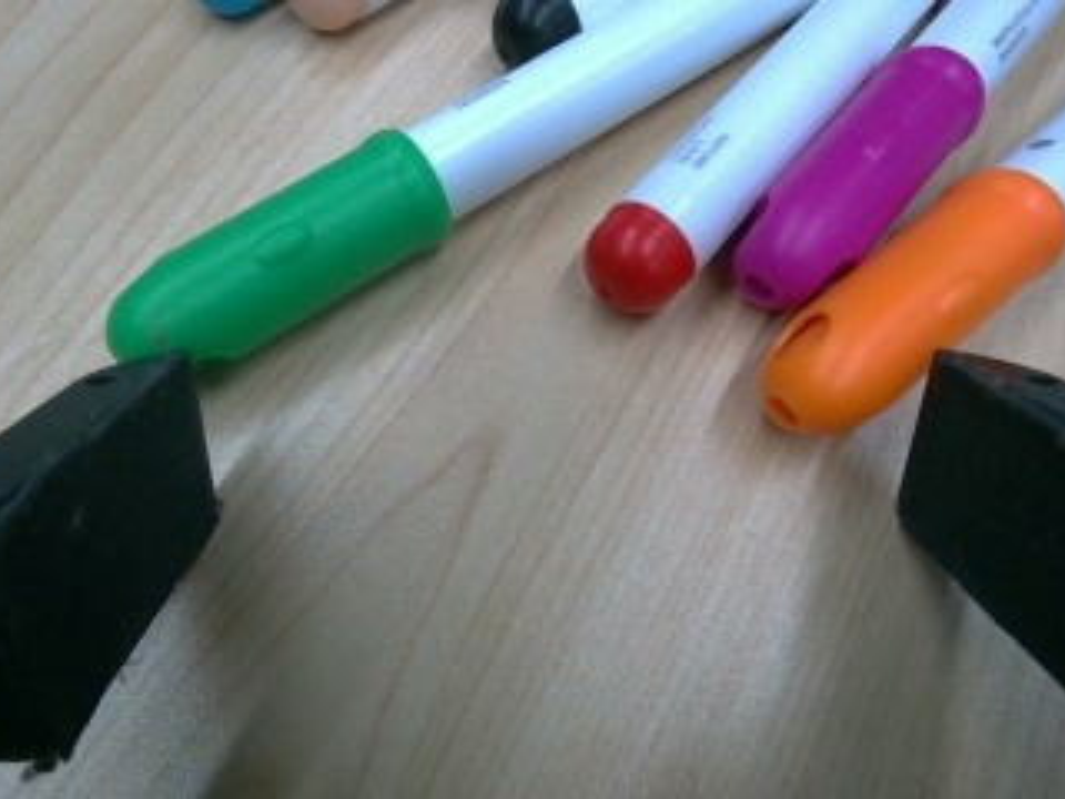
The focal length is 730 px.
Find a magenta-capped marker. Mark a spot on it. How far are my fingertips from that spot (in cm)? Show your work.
Where the fingertips would meet: pixel (567, 412), depth: about 11.2 cm
Magenta-capped marker: pixel (833, 204), depth: about 9.5 cm
Ahead = object depth - fingertip depth = 9.5 - 11.2 = -1.7 cm
Right of the fingertips: about 3.4 cm
Down from the fingertips: about -2.8 cm
Total distance = sqrt(ahead^2 + right^2 + down^2) = sqrt((-1.7)^2 + 3.4^2 + (-2.8)^2) = 4.7 cm
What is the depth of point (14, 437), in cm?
6.4
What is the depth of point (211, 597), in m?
0.091
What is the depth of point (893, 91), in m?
0.103
